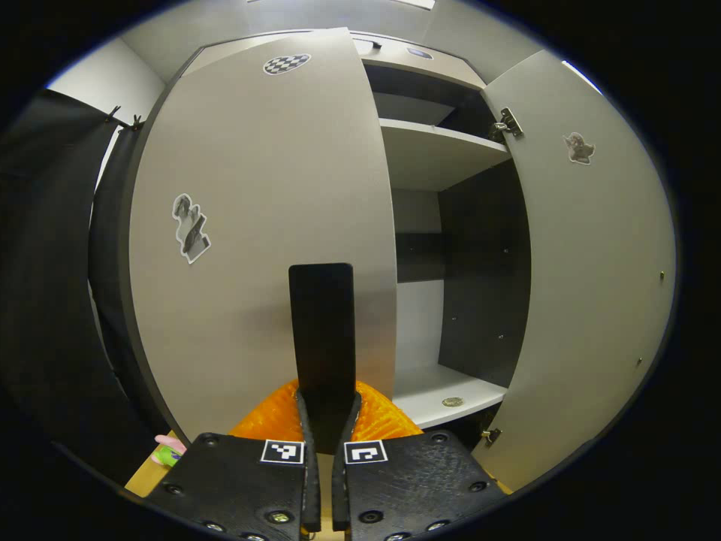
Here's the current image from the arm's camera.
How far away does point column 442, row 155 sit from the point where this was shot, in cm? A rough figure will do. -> Roughly 18 centimeters
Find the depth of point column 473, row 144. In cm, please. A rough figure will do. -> Roughly 15 centimeters
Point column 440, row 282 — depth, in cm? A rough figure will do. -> Roughly 28 centimeters
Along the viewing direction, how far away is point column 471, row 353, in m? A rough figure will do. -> Roughly 0.22 meters
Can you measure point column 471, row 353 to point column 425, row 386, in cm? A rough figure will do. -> Roughly 6 centimeters
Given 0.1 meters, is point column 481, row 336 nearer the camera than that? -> No
